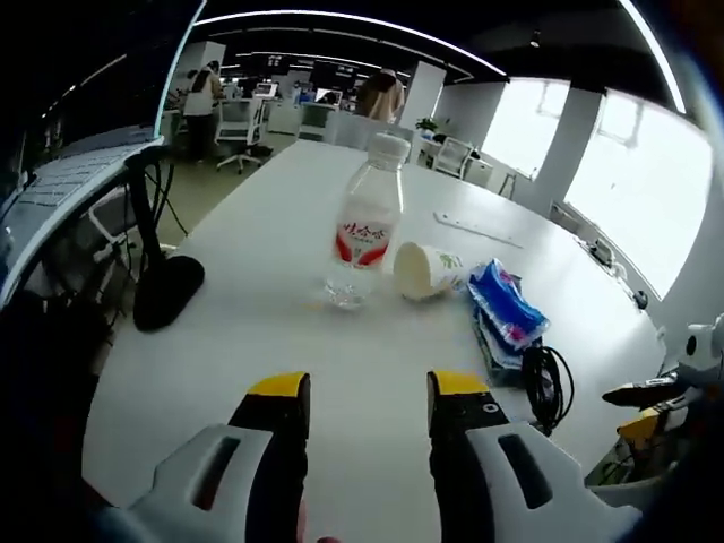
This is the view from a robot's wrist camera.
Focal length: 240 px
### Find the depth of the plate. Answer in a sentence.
I can't spot any plate.

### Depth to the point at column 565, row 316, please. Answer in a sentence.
The point at column 565, row 316 sits about 37.0 cm away.

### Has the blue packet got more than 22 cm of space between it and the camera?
yes

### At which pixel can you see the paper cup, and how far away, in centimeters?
column 429, row 272, 25.6 cm

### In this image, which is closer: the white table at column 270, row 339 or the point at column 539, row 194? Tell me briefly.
The white table at column 270, row 339, it seems.

